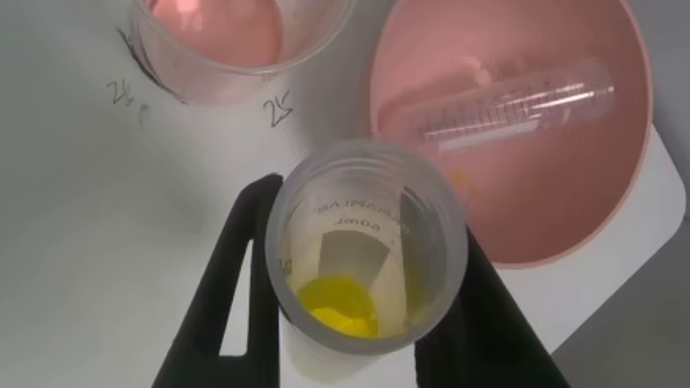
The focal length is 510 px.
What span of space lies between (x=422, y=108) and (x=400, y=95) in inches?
0.57

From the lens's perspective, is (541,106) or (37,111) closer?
(37,111)

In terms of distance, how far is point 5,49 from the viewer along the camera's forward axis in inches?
8.93

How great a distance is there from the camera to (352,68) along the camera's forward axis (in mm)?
289

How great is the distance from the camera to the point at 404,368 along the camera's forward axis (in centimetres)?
30.7

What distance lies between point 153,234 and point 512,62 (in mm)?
218

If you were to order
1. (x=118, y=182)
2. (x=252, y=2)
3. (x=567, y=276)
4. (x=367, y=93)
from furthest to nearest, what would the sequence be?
1. (x=567, y=276)
2. (x=252, y=2)
3. (x=118, y=182)
4. (x=367, y=93)

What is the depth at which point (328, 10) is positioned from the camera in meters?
0.279

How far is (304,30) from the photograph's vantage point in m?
0.277

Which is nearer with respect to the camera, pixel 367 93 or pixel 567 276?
pixel 367 93

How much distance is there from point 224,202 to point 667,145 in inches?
12.08

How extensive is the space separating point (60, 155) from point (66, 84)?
0.034m

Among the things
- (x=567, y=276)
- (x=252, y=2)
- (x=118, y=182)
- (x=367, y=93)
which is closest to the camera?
(x=367, y=93)

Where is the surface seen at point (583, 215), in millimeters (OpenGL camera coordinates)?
(118, -11, -265)

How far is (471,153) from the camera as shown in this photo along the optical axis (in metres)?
0.306

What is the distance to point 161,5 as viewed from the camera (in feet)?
0.822

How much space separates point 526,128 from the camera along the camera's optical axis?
0.903 ft

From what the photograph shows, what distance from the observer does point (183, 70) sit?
0.255 m

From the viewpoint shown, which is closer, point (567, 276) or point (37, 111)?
point (37, 111)

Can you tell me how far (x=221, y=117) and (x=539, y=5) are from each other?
173 millimetres

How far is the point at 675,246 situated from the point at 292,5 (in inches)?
14.17

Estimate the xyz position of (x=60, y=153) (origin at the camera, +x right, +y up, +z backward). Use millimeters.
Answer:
(-138, 20, -237)

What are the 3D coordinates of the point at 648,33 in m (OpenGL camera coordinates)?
(0.183, 0.096, -0.331)
